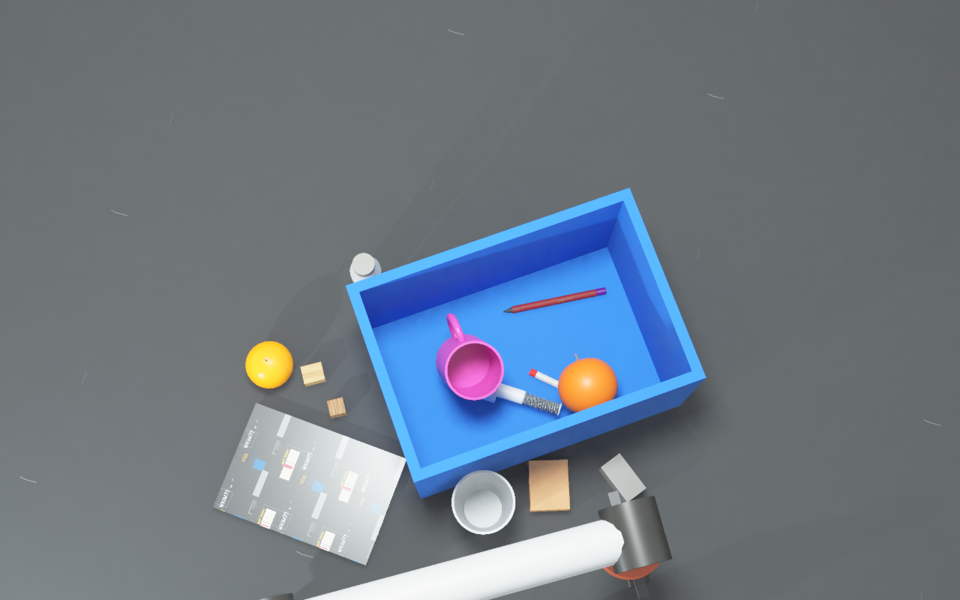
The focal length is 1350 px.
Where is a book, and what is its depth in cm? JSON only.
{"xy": [310, 484], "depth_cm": 183.2}
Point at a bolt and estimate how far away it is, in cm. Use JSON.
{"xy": [523, 398], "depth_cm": 184.0}
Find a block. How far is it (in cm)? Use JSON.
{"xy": [622, 478], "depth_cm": 181.2}
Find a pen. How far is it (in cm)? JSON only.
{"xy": [556, 301], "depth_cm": 189.0}
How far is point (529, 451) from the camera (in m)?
1.746
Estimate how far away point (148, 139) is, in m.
1.958
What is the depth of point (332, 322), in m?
1.896
